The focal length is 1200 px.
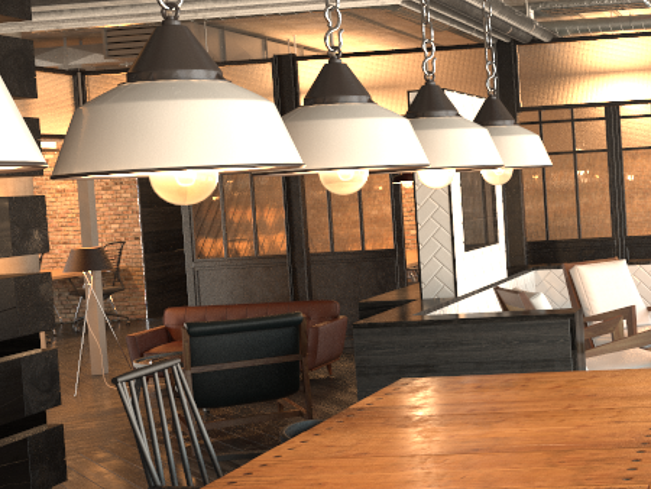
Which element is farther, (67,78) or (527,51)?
(67,78)

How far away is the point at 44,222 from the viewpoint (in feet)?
21.8

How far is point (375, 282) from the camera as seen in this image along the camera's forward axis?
1203 cm

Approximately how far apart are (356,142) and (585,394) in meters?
1.86

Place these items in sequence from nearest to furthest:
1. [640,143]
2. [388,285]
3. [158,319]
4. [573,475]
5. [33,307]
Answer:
[573,475], [33,307], [640,143], [388,285], [158,319]

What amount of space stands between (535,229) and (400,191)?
137 cm

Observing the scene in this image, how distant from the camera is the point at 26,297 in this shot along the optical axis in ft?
21.3

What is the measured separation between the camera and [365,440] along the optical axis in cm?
361

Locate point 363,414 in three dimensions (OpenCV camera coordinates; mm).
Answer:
(135, 552, 4034)

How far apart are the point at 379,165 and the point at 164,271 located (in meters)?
15.3

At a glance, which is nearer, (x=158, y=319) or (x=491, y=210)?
(x=491, y=210)

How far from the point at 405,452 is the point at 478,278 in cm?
467

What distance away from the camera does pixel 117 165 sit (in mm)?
1808

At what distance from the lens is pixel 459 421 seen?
3.74 m

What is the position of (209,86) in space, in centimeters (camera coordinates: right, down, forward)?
(-16, -23, 188)

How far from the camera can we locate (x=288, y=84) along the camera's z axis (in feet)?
36.4

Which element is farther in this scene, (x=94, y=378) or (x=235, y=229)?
(x=235, y=229)

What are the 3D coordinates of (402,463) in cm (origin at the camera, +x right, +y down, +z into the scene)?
(21, 58, 325)

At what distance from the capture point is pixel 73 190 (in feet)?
57.2

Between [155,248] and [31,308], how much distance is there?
10915 millimetres

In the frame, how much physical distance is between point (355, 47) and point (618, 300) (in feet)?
19.7

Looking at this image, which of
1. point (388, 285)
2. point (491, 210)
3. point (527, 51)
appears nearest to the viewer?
point (491, 210)

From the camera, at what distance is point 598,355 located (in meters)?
6.65
